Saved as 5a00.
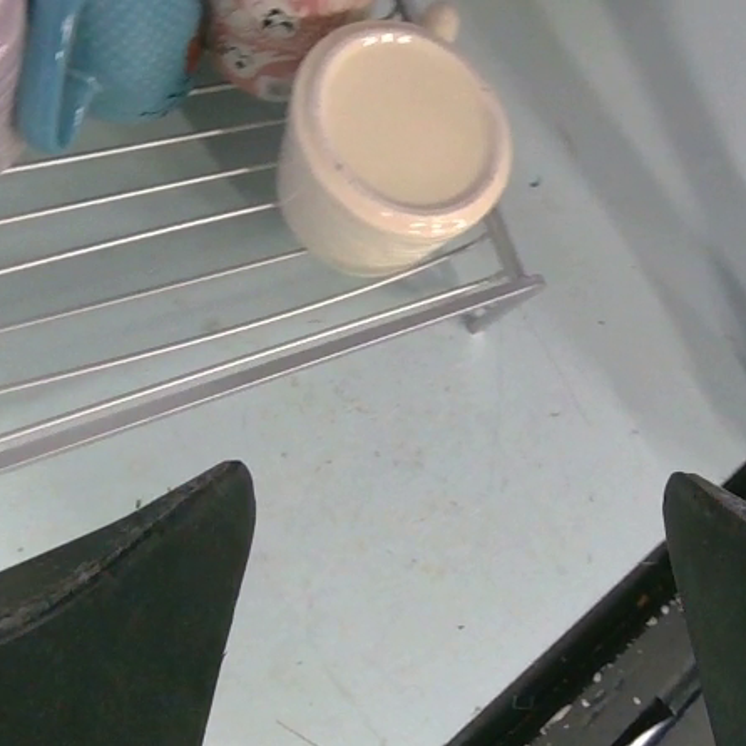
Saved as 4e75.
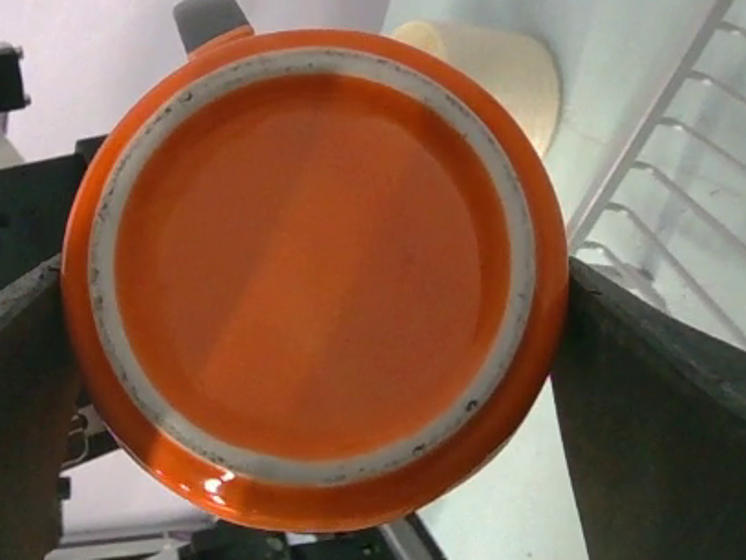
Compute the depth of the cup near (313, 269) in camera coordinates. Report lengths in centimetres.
12.3 centimeters
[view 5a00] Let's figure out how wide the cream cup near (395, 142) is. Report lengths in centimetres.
11.3 centimeters
